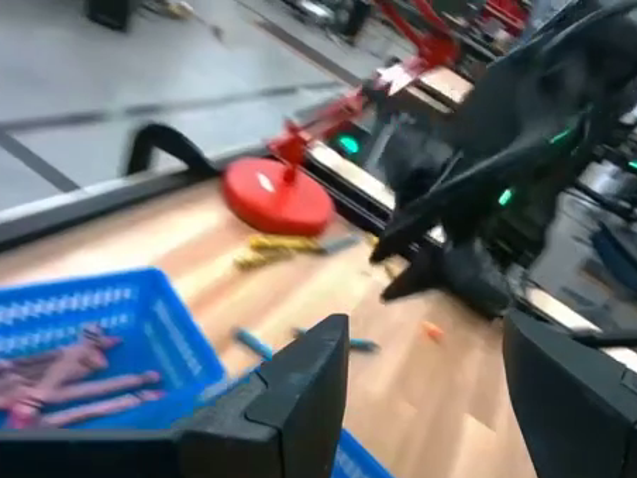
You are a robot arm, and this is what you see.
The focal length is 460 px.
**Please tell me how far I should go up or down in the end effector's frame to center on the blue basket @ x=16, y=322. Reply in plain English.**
The up/down move of the end effector in its own frame that lines it up with the blue basket @ x=16, y=322 is 8.4 cm down.

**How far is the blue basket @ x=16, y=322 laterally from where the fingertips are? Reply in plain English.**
Centering the tool tip on the blue basket @ x=16, y=322 calls for a sideways translation of 25.3 cm left.

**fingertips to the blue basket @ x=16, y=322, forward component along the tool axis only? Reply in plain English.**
Along the tool axis, the blue basket @ x=16, y=322 sits beyond the tool tip by 16.4 cm.

